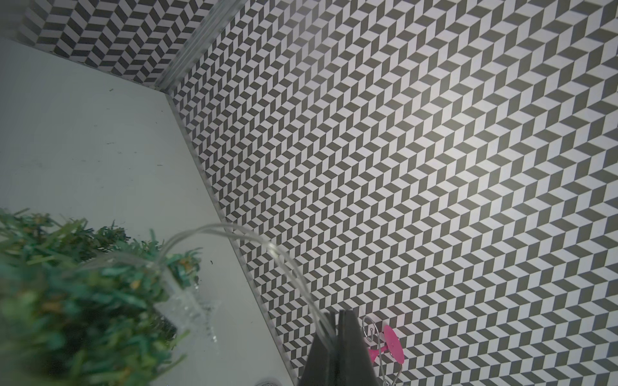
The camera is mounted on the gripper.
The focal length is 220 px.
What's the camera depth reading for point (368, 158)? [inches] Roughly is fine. Roughly 19 in
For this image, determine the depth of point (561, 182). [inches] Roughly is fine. Roughly 15 in
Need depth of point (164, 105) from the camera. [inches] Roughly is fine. Roughly 25 in
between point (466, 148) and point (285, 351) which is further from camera Point (285, 351)
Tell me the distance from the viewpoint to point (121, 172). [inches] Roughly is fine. Roughly 19 in
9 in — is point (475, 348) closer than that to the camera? No
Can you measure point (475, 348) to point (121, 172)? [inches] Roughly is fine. Roughly 33 in
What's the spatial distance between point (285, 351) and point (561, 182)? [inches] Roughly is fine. Roughly 28 in
